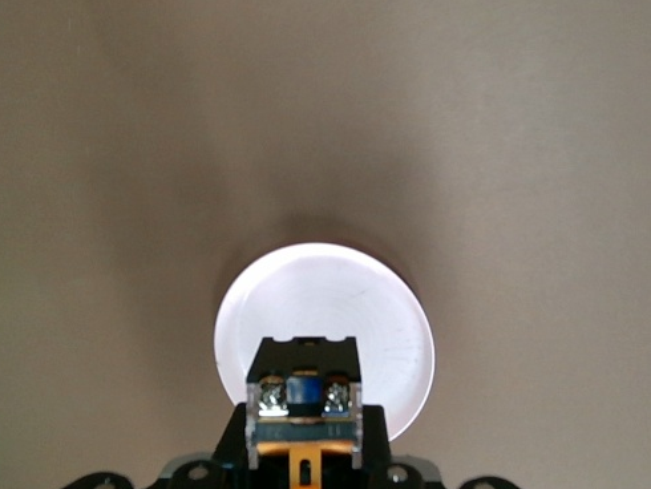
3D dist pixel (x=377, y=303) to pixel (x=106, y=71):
30 cm.
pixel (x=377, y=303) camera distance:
42 cm.
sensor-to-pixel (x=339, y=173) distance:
41 cm.
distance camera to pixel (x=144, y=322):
47 cm.
